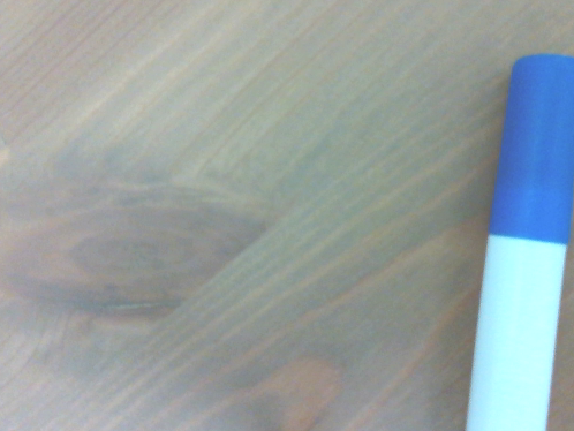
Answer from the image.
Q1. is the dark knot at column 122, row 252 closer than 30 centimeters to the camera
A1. Yes

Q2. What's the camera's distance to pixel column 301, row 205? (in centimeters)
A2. 14.4 centimeters

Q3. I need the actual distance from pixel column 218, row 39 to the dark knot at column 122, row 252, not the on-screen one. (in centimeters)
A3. 4.8 centimeters

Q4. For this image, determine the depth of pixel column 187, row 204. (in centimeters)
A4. 14.5 centimeters

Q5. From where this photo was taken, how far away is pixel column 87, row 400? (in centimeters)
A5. 14.6 centimeters

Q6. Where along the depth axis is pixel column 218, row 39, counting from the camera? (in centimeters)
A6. 14.5 centimeters

